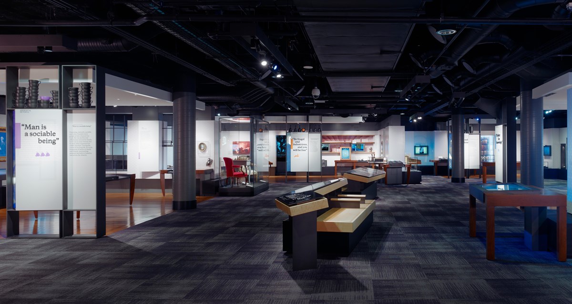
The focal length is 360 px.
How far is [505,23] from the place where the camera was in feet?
15.3

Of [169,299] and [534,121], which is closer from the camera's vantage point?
[169,299]

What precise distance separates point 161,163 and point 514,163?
1175cm

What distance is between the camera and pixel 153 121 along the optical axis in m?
12.3

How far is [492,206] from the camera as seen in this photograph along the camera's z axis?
4.53 m

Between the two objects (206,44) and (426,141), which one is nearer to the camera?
(206,44)

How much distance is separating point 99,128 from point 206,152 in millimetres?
7567

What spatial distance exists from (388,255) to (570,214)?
8.95 feet

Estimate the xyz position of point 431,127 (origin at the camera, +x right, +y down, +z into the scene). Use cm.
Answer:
(865, -148, 2138)

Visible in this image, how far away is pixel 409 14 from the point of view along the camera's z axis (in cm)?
479

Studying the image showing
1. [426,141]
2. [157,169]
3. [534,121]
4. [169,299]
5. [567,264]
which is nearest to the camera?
[169,299]

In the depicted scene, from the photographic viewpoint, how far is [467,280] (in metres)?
3.85

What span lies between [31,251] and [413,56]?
25.6ft

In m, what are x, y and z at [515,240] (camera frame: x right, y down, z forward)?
(3.53, 1.35, 5.50)

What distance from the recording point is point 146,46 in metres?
5.96

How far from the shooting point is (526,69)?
25.7 feet

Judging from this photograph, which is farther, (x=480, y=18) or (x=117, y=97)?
(x=117, y=97)

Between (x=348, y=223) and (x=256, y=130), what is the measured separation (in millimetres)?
8312

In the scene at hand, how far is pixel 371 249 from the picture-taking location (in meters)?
5.08

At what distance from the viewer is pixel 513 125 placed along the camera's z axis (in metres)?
10.6

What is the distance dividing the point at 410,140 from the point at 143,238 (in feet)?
61.2

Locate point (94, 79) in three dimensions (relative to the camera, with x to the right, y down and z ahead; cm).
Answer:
(-325, -123, 607)

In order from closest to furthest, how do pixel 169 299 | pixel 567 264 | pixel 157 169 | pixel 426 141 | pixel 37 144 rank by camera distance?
pixel 169 299 < pixel 567 264 < pixel 37 144 < pixel 157 169 < pixel 426 141
